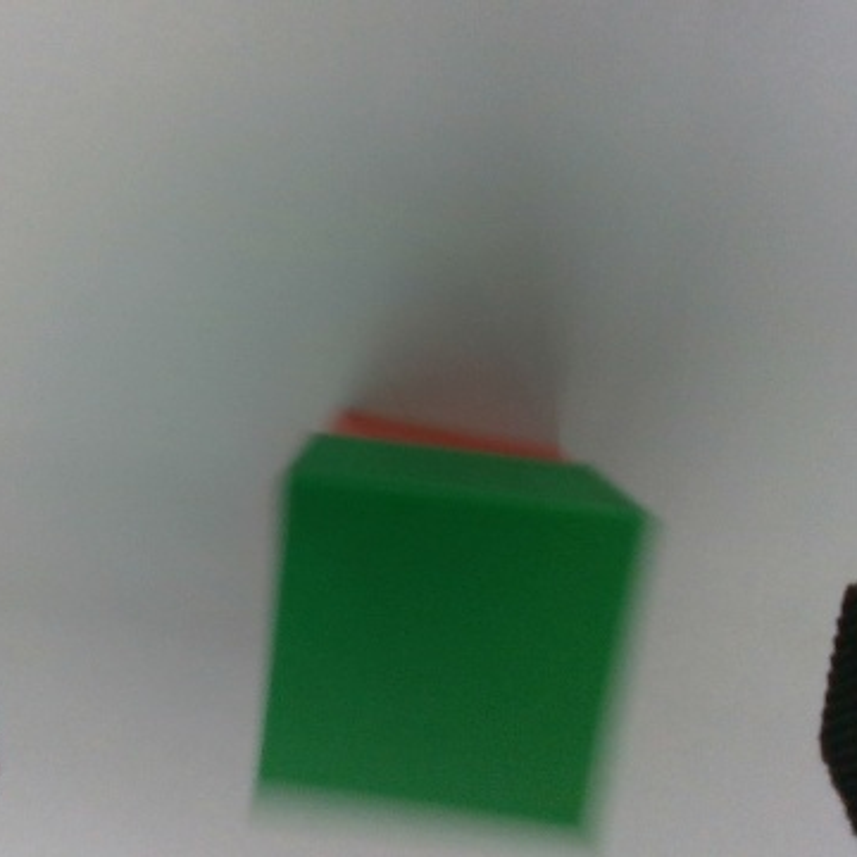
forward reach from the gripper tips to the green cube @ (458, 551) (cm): 3.3
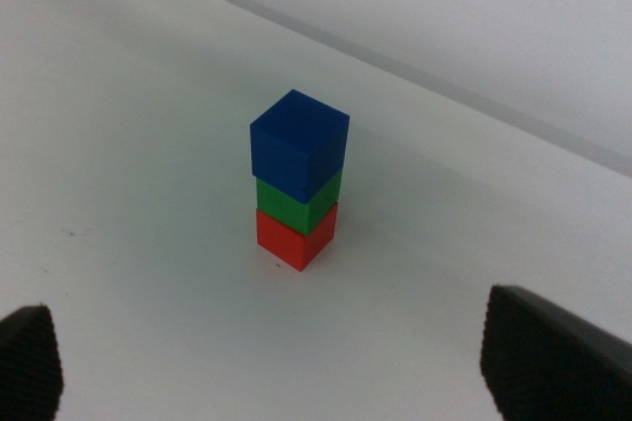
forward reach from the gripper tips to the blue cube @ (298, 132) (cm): 25.2
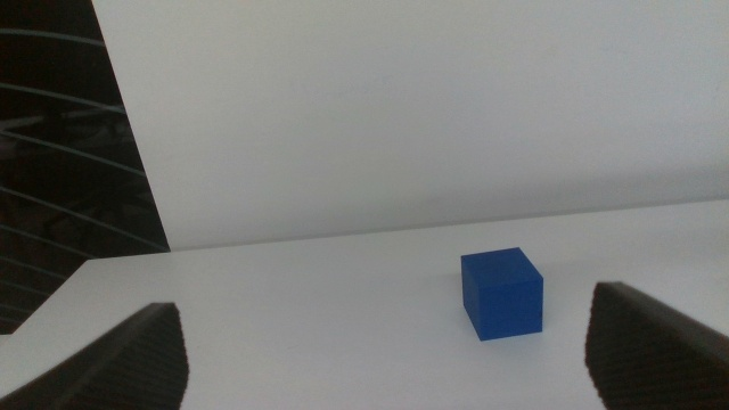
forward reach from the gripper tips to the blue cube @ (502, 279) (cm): 24.3
